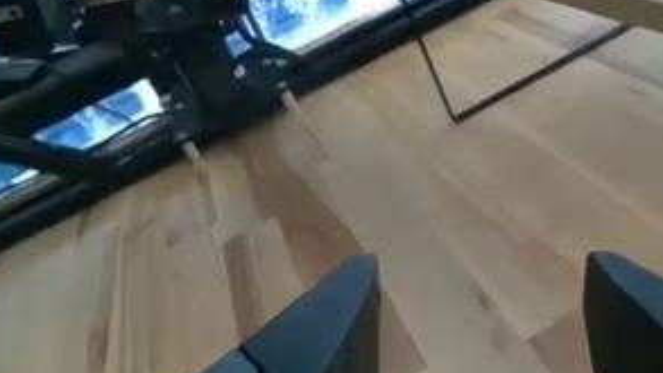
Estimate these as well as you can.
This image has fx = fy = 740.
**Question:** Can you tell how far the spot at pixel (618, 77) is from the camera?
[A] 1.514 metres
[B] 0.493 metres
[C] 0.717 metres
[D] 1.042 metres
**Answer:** B

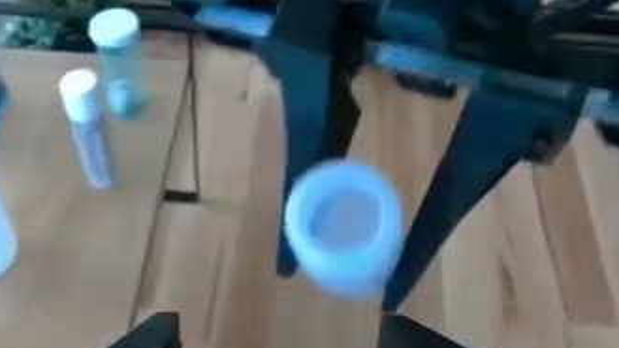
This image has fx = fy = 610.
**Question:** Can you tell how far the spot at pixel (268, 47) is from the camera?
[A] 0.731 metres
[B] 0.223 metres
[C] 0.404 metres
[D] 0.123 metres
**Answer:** B

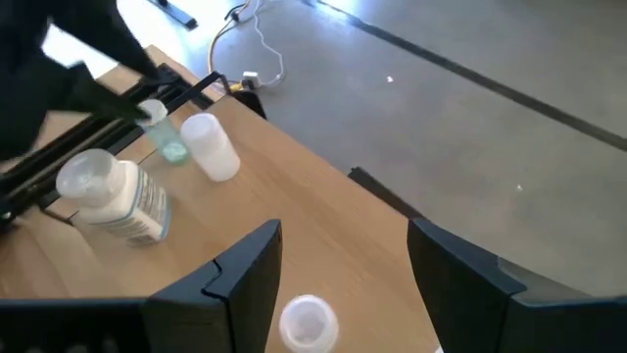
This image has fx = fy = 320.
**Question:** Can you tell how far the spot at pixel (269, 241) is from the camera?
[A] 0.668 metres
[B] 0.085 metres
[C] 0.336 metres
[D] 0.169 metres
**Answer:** B

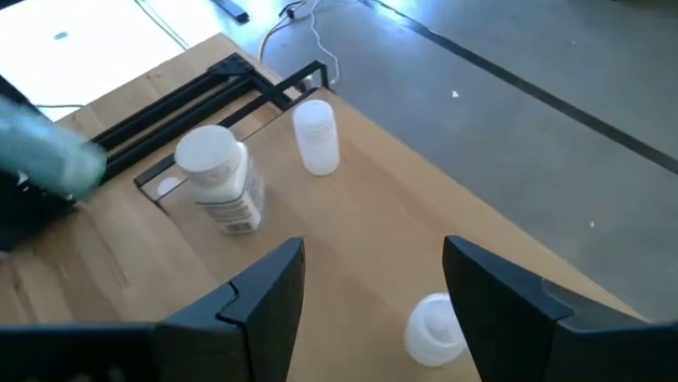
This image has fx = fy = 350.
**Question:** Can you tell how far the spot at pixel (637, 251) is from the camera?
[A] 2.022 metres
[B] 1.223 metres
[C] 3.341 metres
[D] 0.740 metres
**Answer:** B

